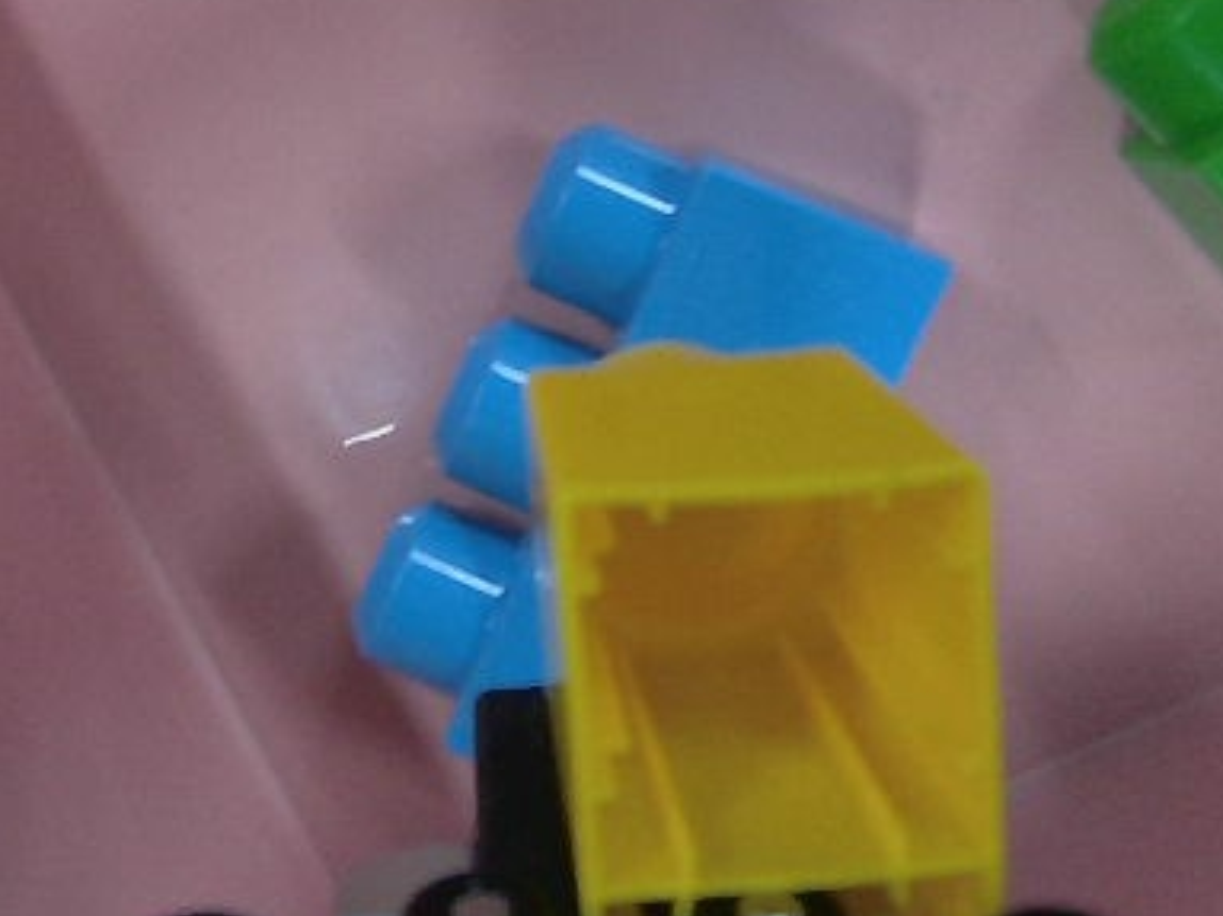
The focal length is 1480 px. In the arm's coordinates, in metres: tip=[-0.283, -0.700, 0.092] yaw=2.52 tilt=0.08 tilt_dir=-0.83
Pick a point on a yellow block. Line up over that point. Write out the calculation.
Yellow block: at (767, 528)
Spot straight below the gripper: (606, 527)
Offset right in the picture: about 0.017 m
Offset up in the picture: about 0.031 m
Picture right, in the arm's axes = (cos(yaw), sin(yaw)) = (cos(2.52), sin(2.52)) = (-0.813, 0.582)
Picture up, in the arm's axes = (-sin(yaw), cos(yaw)) = (-0.582, -0.813)
Move = offset right * picture right + offset up * picture up = 0.017 * (-0.813, 0.582) + 0.031 * (-0.582, -0.813) = (-0.032, -0.015) m
New position = tip + move = (-0.283, -0.700) + (-0.032, -0.015) = (-0.315, -0.715) m
Length of the move = sqrt((-0.032)^2 + (-0.015)^2) = 0.035 m
Lined up before the move (within 0.02 m)? 0.035 >= 0.02, so no
